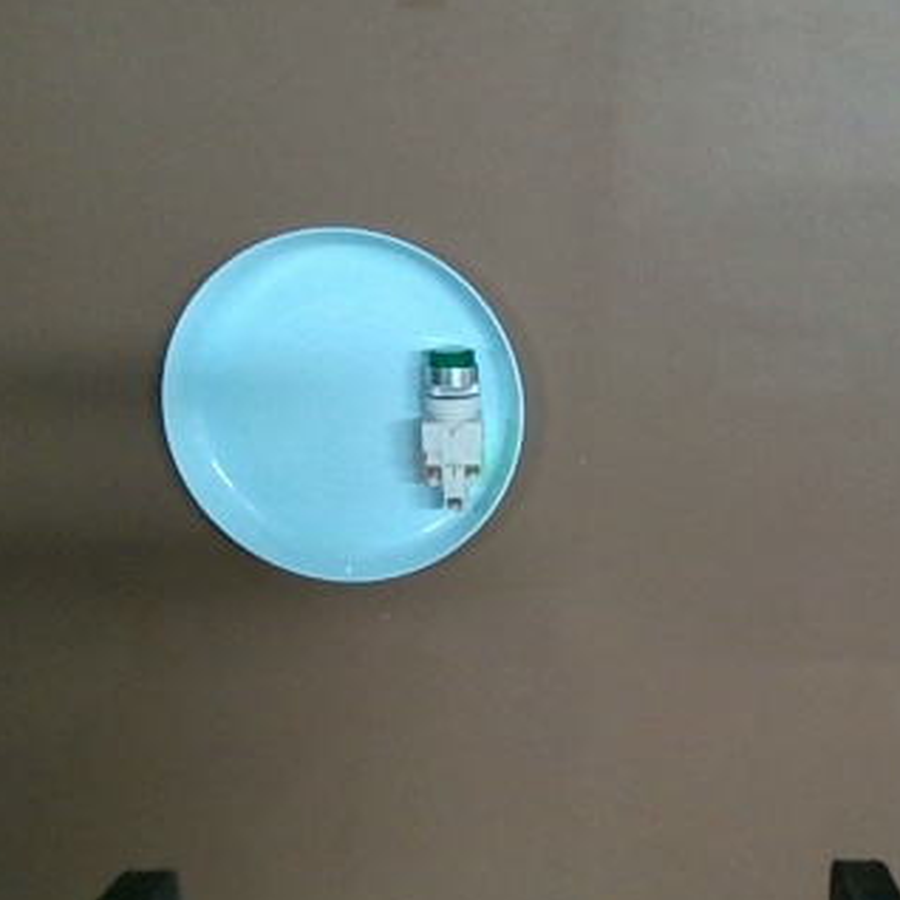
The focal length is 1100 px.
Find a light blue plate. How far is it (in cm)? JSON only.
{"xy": [298, 349], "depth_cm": 56.8}
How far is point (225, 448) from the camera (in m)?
0.58
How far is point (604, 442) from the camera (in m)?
0.58
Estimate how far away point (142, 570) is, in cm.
60.2
